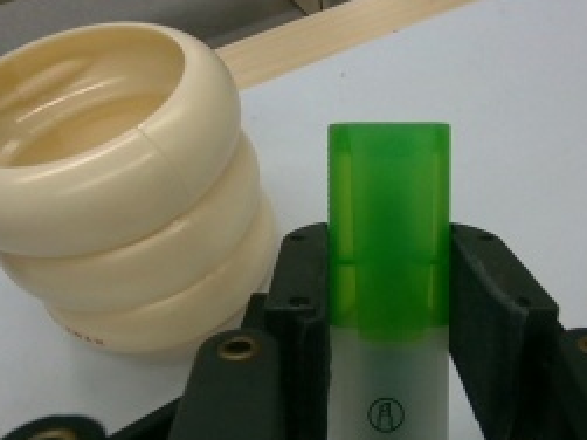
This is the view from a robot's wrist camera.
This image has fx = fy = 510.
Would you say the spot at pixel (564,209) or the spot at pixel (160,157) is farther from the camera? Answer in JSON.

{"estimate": "spot at pixel (564,209)"}

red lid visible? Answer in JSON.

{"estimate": false}

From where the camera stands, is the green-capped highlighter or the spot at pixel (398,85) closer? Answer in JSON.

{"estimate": "green-capped highlighter"}

